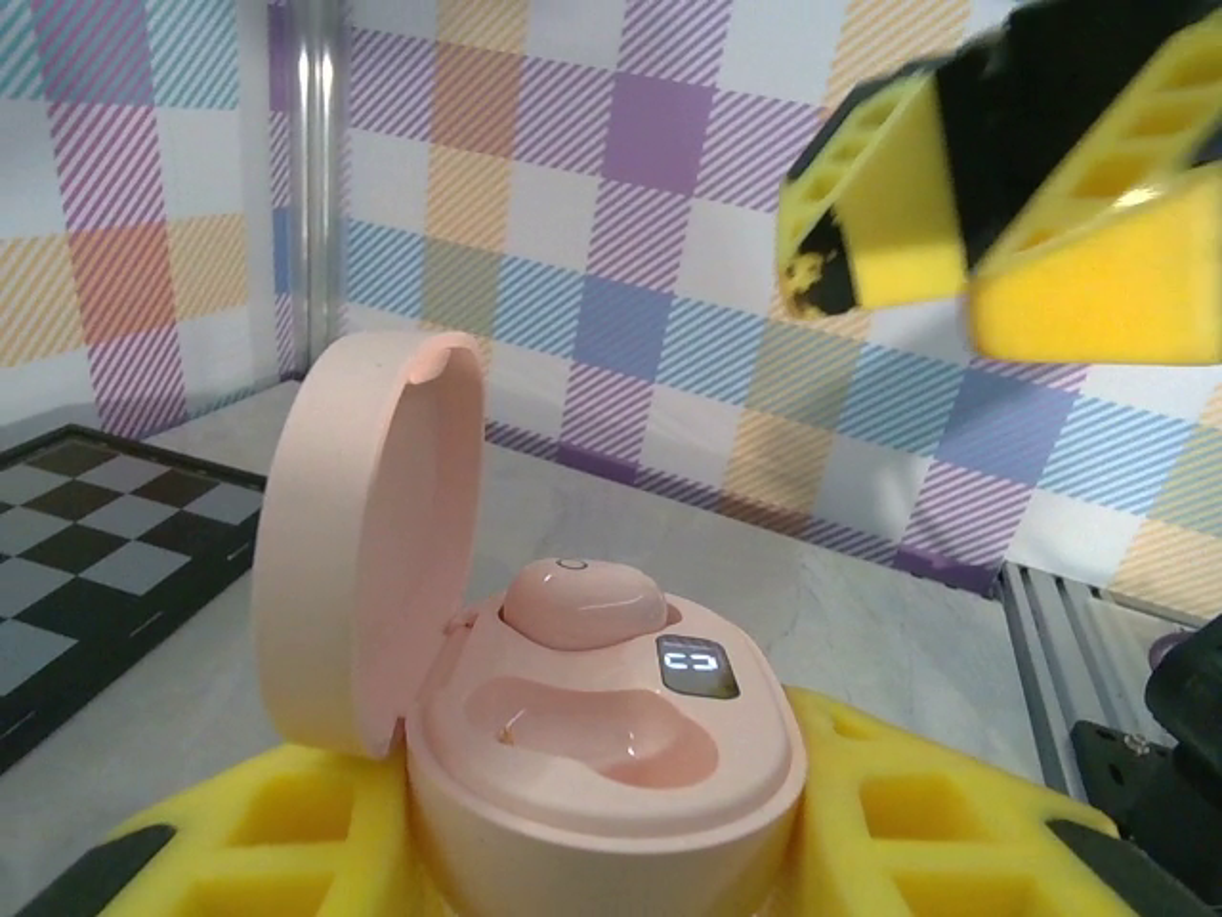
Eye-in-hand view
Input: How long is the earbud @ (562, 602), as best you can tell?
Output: around 0.8 inches
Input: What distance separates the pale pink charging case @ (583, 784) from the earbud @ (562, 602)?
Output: around 1.2 inches
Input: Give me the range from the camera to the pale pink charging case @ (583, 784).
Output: around 2.4 inches
